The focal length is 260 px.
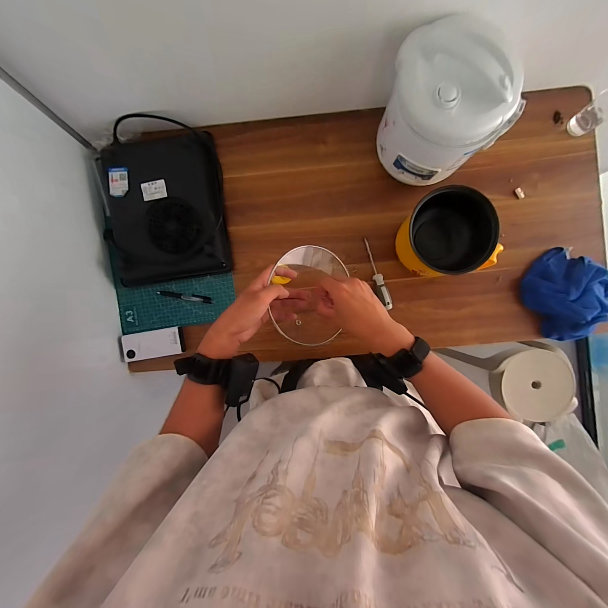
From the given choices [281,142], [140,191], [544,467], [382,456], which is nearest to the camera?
[382,456]

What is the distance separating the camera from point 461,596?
0.517 feet

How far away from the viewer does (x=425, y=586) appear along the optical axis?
16.3cm

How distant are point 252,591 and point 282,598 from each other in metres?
0.019

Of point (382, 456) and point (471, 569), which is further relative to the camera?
point (382, 456)

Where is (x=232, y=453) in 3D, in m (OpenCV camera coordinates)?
(-0.080, 0.166, 0.289)

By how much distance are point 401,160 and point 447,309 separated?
0.362 m

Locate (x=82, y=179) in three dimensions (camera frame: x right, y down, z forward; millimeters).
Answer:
(-513, -290, 603)

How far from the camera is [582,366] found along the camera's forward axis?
1.365 metres

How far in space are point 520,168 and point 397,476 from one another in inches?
30.45

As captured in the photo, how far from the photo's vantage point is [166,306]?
2.179 feet

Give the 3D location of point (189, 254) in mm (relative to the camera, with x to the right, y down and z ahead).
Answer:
(-272, -117, 616)

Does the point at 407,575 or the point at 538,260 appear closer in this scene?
the point at 407,575

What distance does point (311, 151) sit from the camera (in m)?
0.668

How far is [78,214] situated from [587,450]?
2.187 meters

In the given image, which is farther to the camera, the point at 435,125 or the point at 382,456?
the point at 435,125

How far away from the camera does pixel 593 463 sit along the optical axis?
4.062 feet

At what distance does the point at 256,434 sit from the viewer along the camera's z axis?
0.319m

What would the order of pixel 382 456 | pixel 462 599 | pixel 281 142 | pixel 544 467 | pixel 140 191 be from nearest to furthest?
1. pixel 462 599
2. pixel 382 456
3. pixel 544 467
4. pixel 140 191
5. pixel 281 142

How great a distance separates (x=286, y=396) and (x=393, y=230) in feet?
1.571

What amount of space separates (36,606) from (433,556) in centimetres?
27.7

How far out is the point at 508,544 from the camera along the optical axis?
215 millimetres

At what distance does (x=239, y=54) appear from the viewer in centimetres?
57.9
